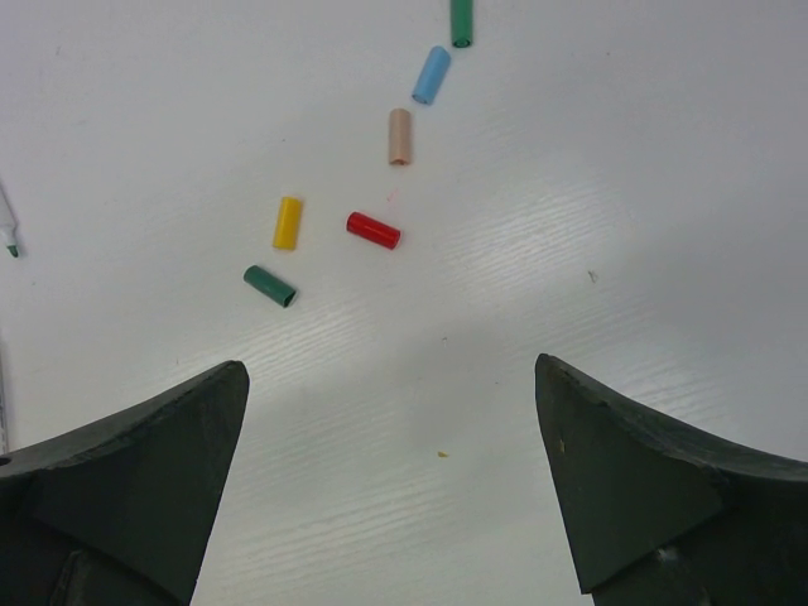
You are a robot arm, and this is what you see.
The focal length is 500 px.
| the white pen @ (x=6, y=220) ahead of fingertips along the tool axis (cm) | 16.5 |
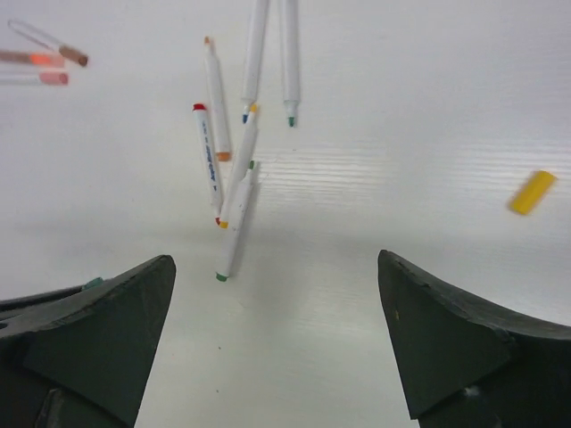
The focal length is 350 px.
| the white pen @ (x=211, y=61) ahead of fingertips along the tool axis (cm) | 22.1 |
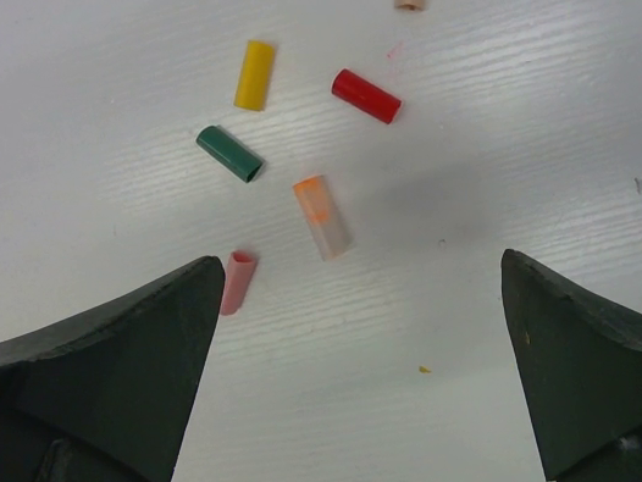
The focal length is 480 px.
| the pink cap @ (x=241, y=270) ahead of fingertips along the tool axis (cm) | 4.3 |
